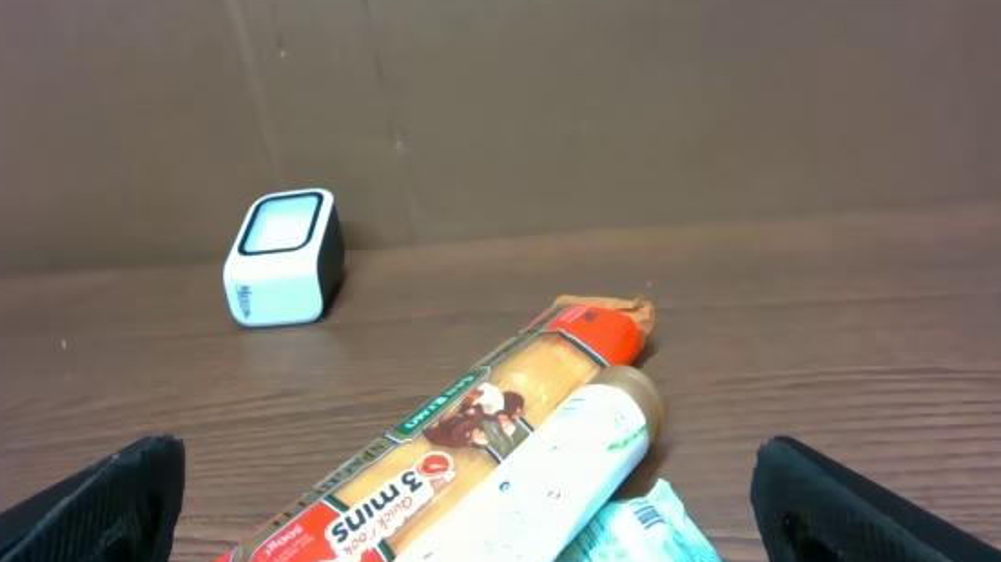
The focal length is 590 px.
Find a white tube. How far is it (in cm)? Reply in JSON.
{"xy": [495, 541], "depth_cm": 24.2}
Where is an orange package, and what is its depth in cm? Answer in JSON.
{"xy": [354, 521], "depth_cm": 27.1}
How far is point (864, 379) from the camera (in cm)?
35.9
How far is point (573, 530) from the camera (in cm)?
25.0
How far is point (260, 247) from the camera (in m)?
0.542
